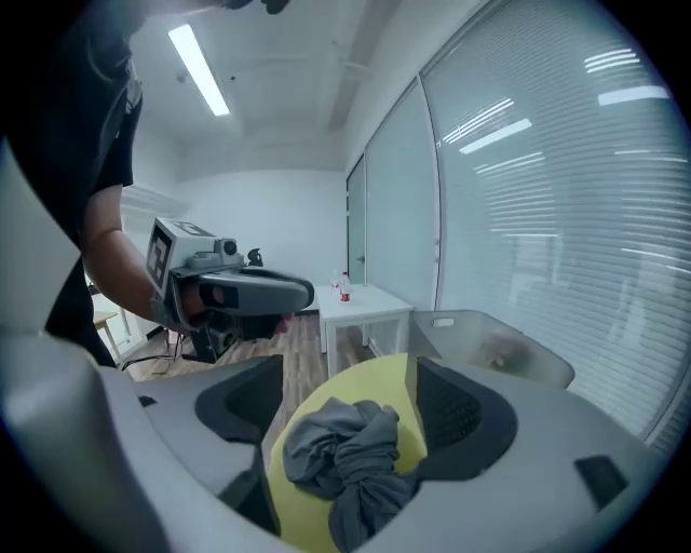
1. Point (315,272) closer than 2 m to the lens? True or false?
False.
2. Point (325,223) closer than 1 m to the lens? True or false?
False.
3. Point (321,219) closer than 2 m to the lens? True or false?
False.
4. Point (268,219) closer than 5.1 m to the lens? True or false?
True.
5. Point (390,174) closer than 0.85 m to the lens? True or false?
False.
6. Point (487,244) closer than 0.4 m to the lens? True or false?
False.
